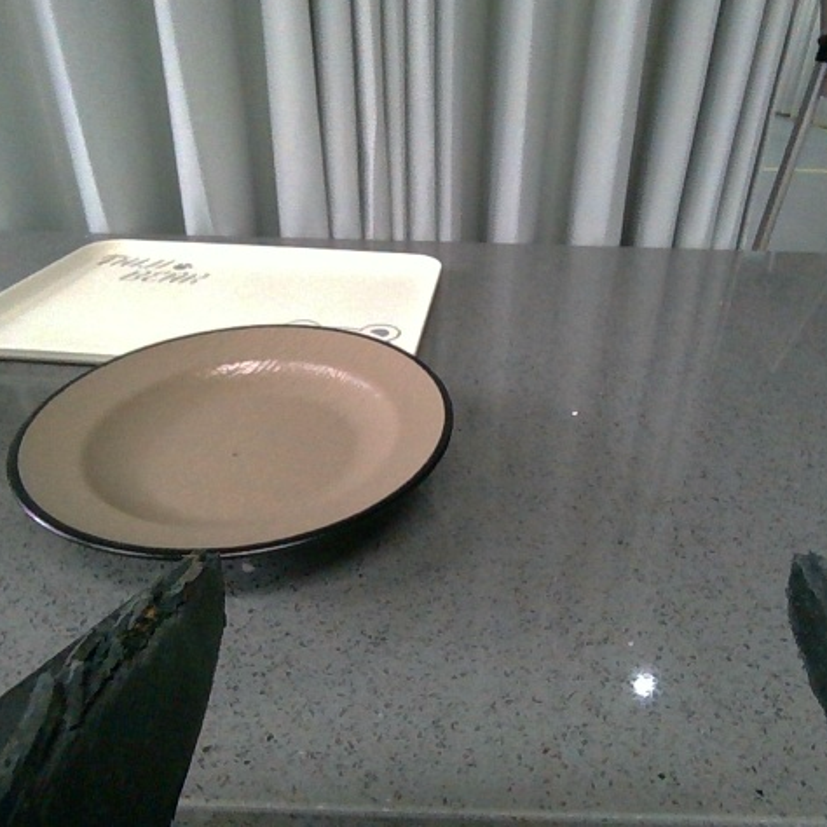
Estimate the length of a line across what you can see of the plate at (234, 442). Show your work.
Physical size ≈ 21.5 cm
Opposite edges: (10, 470), (451, 415)
Size in pixels = √((451 − 10)² + (470 − 415)²) = 444 px
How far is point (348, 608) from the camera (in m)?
0.314
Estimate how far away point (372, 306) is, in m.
0.624
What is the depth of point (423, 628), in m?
0.305
